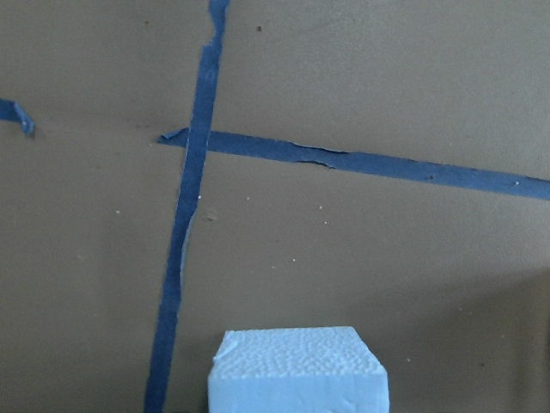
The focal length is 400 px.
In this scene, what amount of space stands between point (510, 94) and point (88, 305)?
0.746 feet

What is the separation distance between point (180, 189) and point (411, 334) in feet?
0.42

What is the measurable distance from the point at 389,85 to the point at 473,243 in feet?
0.28

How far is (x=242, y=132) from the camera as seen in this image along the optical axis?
7.54 inches

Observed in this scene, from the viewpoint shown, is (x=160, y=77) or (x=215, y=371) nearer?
(x=215, y=371)

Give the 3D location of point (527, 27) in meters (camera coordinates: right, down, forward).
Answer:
(0.123, -0.088, 0.194)

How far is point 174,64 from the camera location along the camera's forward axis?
193 mm

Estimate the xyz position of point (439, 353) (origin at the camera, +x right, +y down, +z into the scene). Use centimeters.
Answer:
(7.8, 7.0, 18.8)

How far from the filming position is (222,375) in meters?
0.13

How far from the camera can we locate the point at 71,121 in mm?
191

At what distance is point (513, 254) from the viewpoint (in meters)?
0.19

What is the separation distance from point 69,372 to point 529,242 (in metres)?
0.23

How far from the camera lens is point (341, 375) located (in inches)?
5.10

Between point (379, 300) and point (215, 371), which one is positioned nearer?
point (215, 371)

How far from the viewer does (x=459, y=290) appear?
0.622ft

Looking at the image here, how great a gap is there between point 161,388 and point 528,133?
214 mm

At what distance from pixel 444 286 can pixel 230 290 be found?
0.10 meters

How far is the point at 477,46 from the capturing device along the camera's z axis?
0.19 metres

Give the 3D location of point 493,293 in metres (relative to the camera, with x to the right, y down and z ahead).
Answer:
(0.104, 0.042, 0.190)

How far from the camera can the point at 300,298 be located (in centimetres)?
18.9
